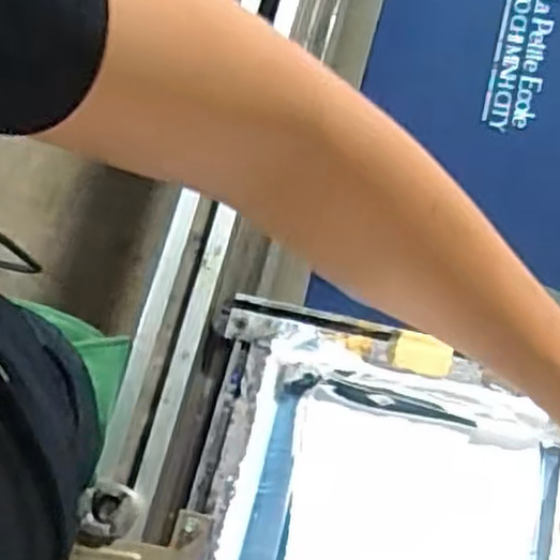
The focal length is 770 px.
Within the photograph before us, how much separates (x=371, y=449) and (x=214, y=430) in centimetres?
12.6

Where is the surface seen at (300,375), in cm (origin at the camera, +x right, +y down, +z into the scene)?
(1.9, 8.0, 64.1)

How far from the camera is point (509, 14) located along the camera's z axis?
2.429 ft

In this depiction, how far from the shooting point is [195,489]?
0.595 meters

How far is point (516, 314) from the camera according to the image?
0.384 metres

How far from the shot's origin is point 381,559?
1.936 feet

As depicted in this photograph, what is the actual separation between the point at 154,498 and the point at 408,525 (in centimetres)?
20.1

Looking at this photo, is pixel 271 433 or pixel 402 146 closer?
pixel 402 146

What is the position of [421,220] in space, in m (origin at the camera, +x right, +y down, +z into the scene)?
(0.067, -0.028, 0.360)

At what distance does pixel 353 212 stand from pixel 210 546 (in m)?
0.333

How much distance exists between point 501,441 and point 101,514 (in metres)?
0.313

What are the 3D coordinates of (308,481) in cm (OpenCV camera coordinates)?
(2.4, 16.5, 61.8)

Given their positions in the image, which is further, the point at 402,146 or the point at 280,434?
the point at 280,434

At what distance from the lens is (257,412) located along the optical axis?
2.022 ft

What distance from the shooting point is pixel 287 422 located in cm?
63.4

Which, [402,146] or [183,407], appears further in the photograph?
[183,407]

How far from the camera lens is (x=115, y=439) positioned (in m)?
0.617

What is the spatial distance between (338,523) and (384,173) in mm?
354

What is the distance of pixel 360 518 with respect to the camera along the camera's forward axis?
23.78 inches

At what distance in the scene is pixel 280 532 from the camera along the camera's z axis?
1.961ft

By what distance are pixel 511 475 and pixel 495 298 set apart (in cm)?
26.0
